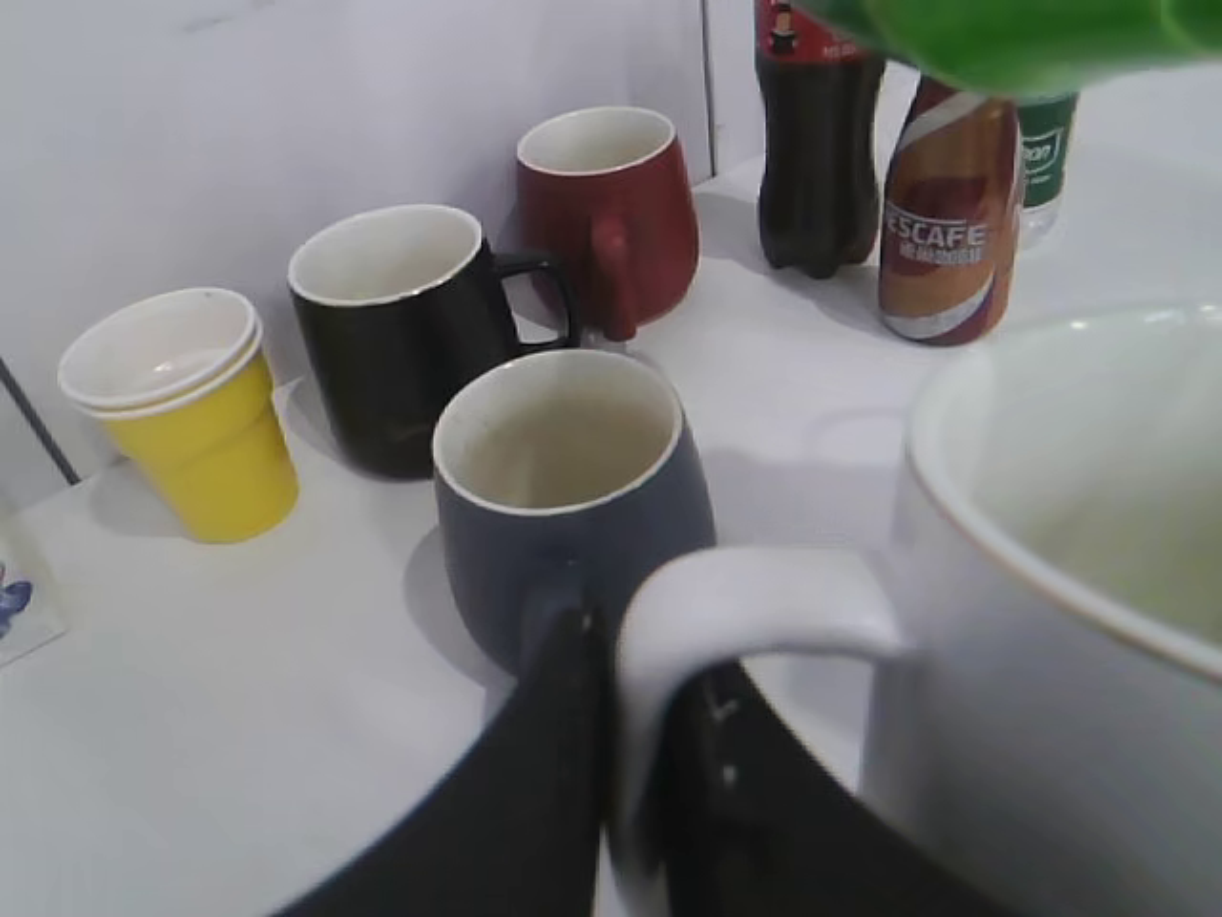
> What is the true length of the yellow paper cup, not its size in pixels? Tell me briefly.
My estimate is 10.0 centimeters.
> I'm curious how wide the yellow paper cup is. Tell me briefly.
It's about 6.2 centimeters across.
